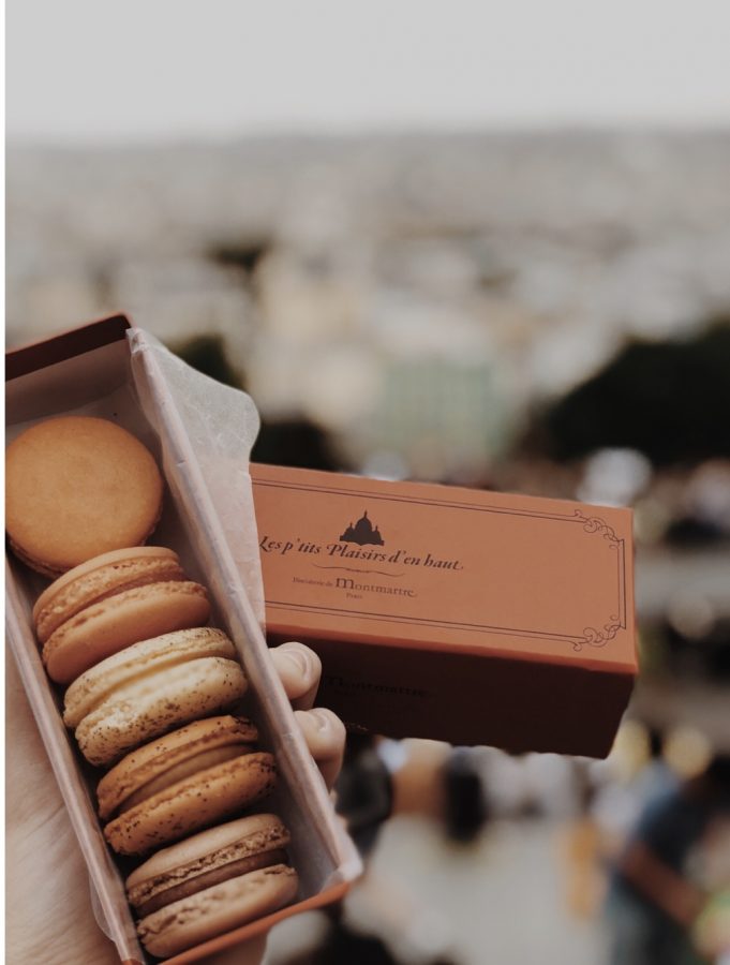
How long would a straight line from point 132,461 to the pale yellow macaron at 151,692 be (cm)?
7.1

Please report the distance between the lens and the stack of macarons. (Unit: cm)
32.1

How far is the pale yellow macaron at 151,692 from me, looking through this camera (cm)?
32.0

What's the distance from my viewpoint to point 57,713 (cm)?
32.8

Camera distance of point 434,608 (cm)?
35.8

Could you estimate how far point 585,542 is from the camera (cm)?
36.9

Distance, the stack of macarons at 149,687 to point 585,542 (cm)?
12.7

